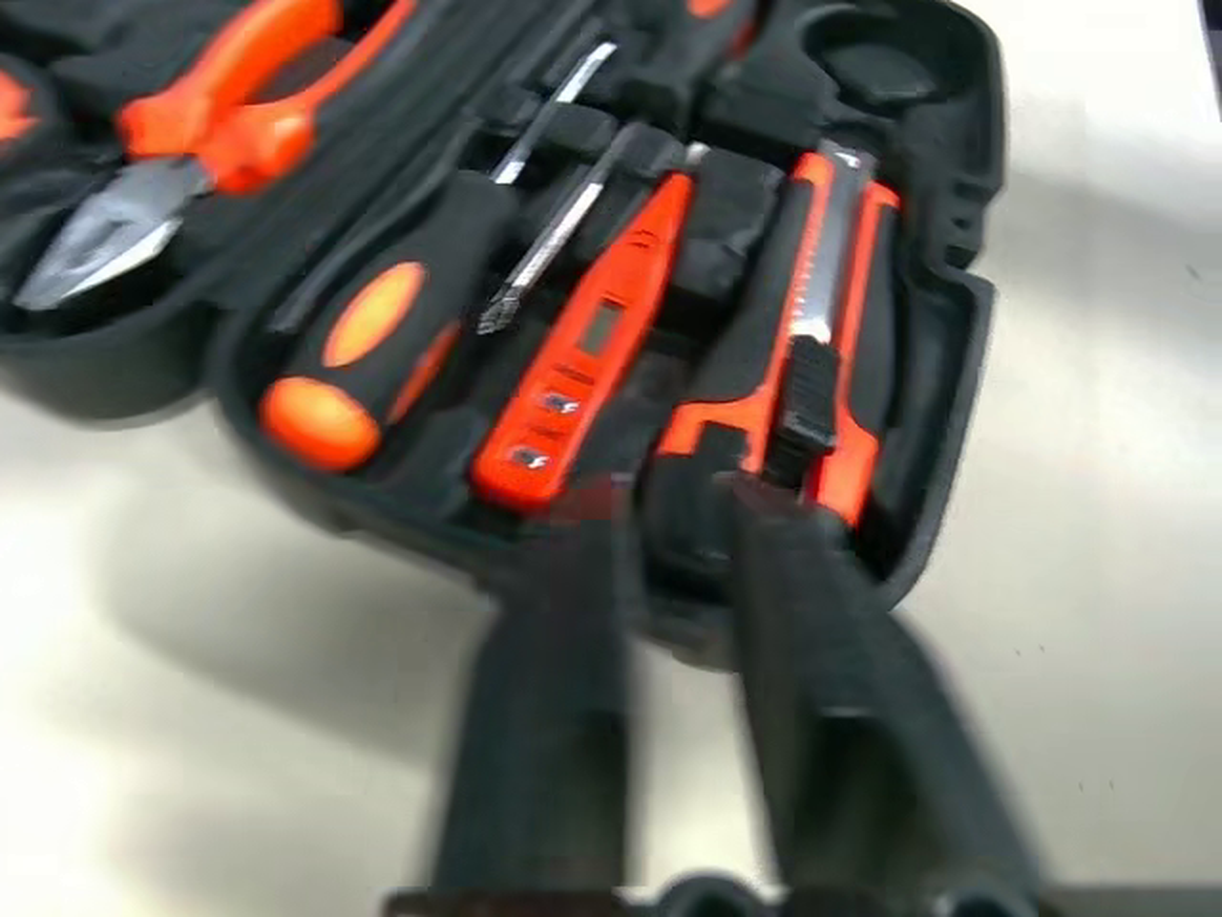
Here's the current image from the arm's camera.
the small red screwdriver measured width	2 centimetres.
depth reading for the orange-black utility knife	15 centimetres.
